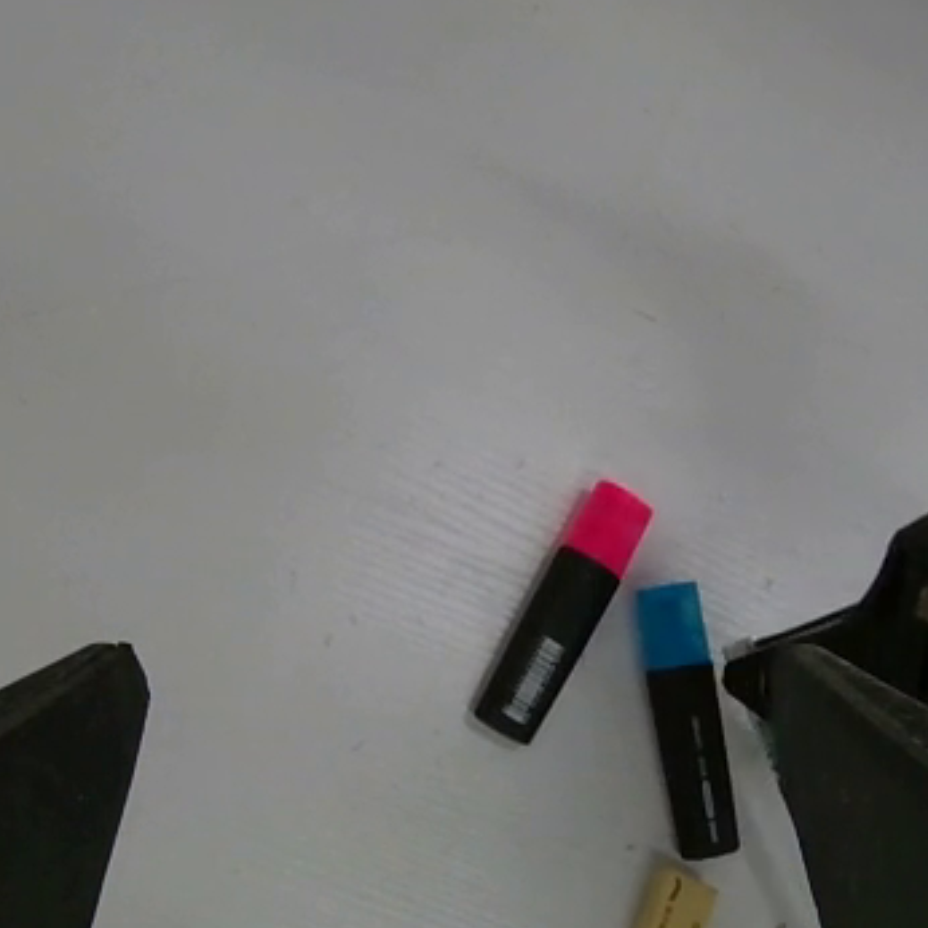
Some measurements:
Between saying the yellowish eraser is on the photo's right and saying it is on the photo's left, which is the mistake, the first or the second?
The second
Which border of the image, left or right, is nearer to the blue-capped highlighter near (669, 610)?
Right
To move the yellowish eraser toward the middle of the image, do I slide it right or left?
Left
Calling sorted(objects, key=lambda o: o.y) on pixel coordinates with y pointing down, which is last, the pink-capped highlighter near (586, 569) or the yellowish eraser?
The yellowish eraser
